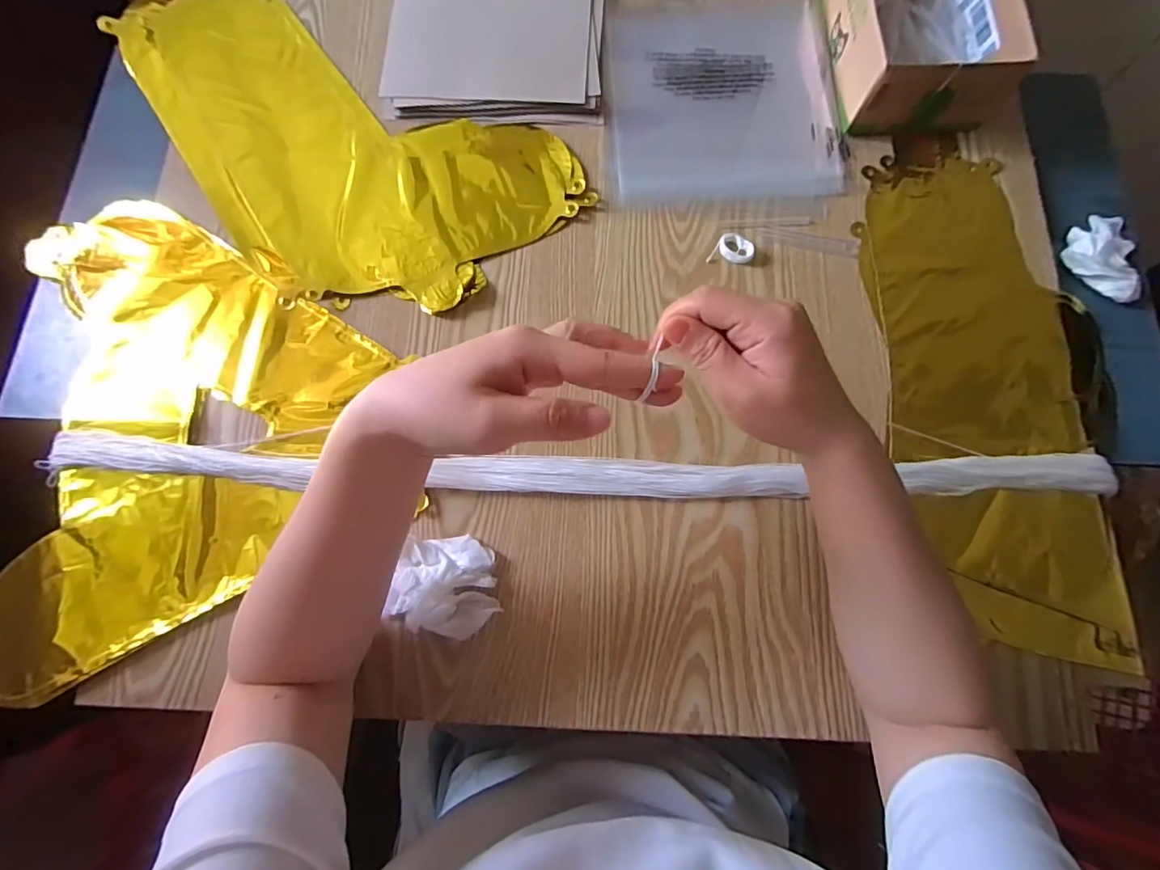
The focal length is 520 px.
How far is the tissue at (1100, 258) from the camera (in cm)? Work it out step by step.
Edge pixels: (1116, 216), (1116, 303)
Real size ≈ 7.6 cm
Size in pixels = 303 - 216 = 87 px
Depth = focal length × real size / size in pixels = 520 × 7.6 / 87 = 45.4 cm
